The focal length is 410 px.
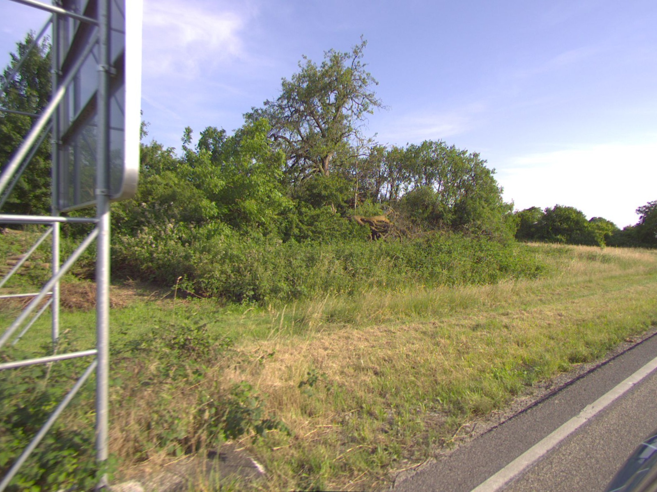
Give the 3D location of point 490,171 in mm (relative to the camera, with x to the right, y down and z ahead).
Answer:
(12873, -5697, 32350)

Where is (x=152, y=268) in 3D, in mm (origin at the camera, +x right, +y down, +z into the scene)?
(-5464, 674, 12622)

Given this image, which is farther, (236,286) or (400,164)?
(400,164)

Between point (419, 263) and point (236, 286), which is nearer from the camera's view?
point (236, 286)

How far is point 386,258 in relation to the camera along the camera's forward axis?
13.5 m

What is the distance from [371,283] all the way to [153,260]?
6952 millimetres

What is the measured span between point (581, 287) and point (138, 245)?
15.9m

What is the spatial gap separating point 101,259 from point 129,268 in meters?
1.47

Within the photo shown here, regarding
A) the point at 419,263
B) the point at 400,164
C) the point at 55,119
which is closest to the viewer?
the point at 55,119

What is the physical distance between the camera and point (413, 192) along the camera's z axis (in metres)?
32.6

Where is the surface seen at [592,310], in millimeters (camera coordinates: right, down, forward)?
(5842, 1366, 9055)

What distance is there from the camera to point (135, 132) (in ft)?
6.48

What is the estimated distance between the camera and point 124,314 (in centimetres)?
821

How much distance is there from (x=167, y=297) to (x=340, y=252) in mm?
5298

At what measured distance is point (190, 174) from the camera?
15792 mm

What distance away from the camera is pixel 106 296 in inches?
346

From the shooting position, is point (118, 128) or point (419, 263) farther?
point (419, 263)

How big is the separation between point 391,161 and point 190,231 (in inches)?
804

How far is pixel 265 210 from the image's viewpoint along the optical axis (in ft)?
52.2

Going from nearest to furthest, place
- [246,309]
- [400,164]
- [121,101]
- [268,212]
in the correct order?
[121,101] → [246,309] → [268,212] → [400,164]

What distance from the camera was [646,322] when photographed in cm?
792

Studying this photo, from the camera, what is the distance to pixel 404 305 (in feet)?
31.1

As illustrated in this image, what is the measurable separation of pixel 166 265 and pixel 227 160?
6207mm
